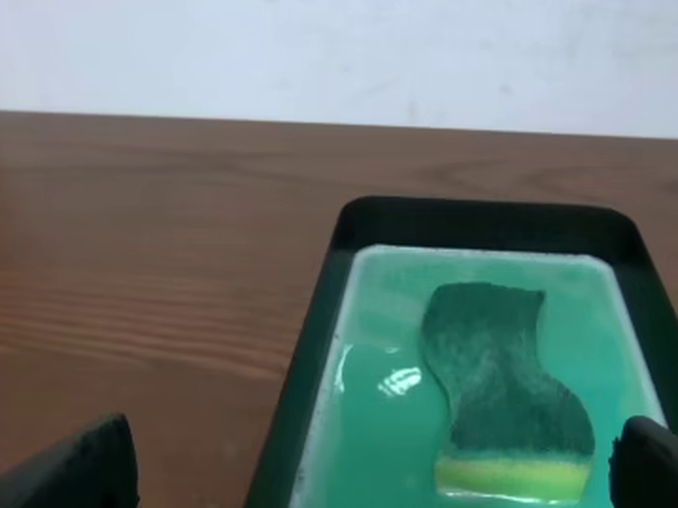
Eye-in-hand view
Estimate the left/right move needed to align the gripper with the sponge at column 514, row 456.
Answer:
Measured left/right from the fingertips, the sponge sits 5.9 cm right.
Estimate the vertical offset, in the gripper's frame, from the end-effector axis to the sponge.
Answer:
The up/down offset of the sponge from the tool axis, in the gripper's own frame, is 12.5 cm down.
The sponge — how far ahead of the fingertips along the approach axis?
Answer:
Ignoring sideways offset, the sponge is ahead of the fingertips along the approach axis by 11.8 cm.
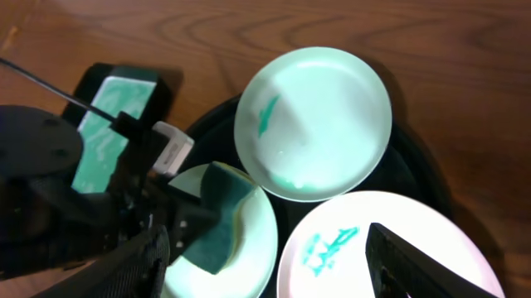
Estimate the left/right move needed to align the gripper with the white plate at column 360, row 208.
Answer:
Measured left/right from the fingertips, the white plate at column 360, row 208 sits 9.8 cm right.
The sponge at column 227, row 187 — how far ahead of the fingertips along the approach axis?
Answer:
Ignoring sideways offset, the sponge is ahead of the fingertips along the approach axis by 19.4 cm.
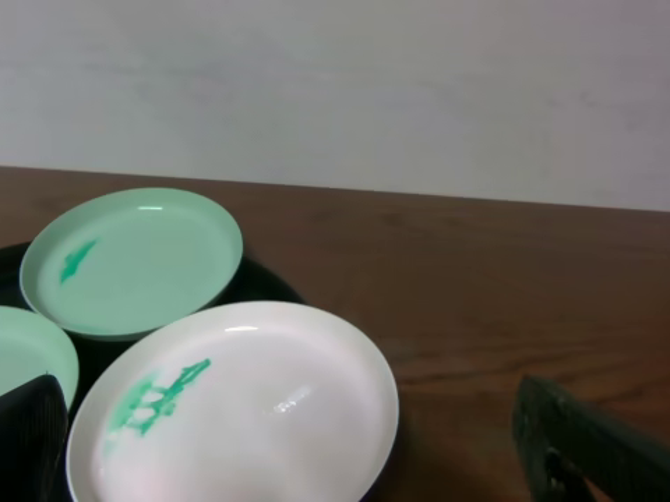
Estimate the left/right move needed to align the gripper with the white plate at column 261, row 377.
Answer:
Measured left/right from the fingertips, the white plate at column 261, row 377 sits 1.3 cm left.
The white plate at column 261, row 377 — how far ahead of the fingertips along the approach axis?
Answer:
Ignoring sideways offset, the white plate at column 261, row 377 is ahead of the fingertips along the approach axis by 16.3 cm.
